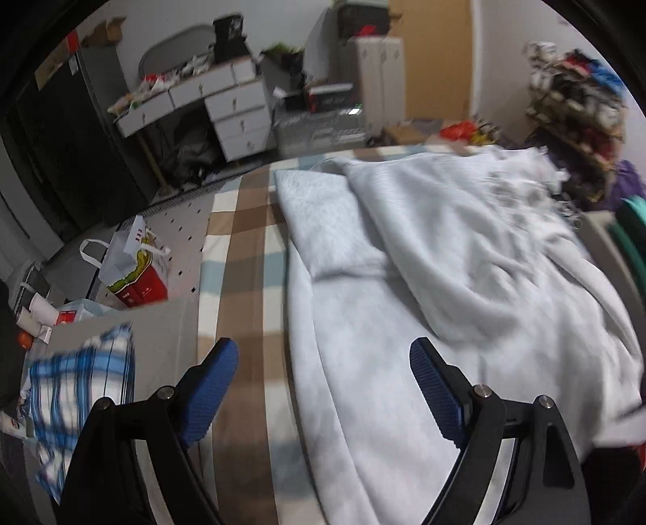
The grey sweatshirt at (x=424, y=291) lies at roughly 8.5 in from the camera.
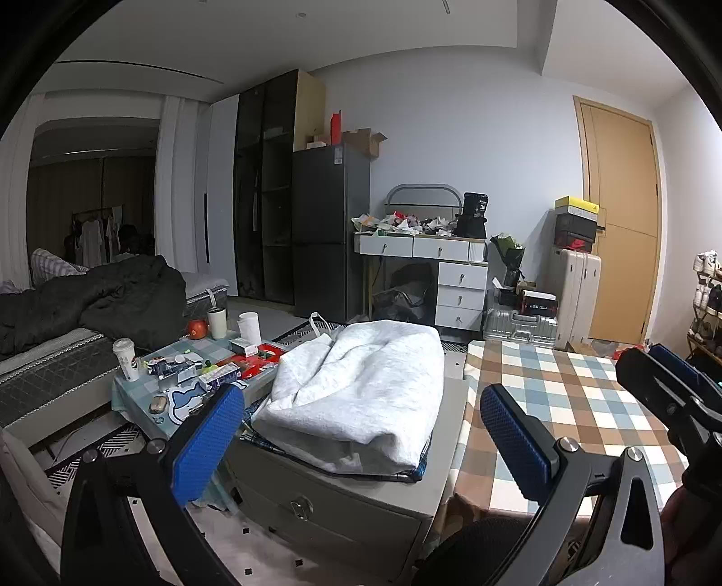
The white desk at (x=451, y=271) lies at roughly 67.3 in from the camera.
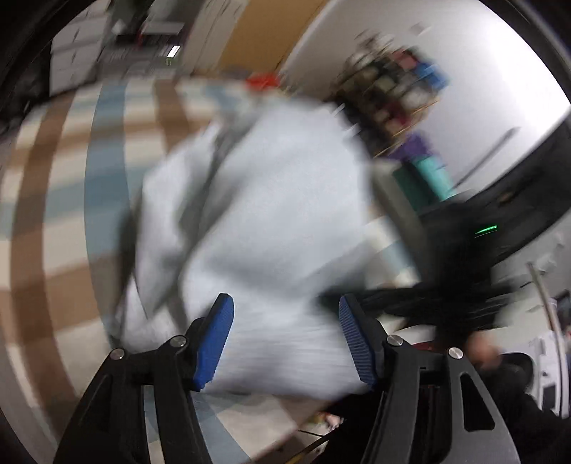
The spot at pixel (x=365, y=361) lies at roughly 3.1 in from the camera.
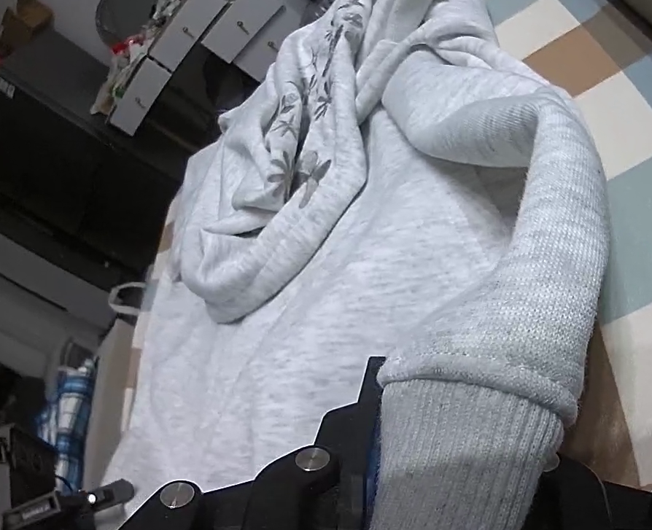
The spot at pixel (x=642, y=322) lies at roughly 5.1 in from the camera.
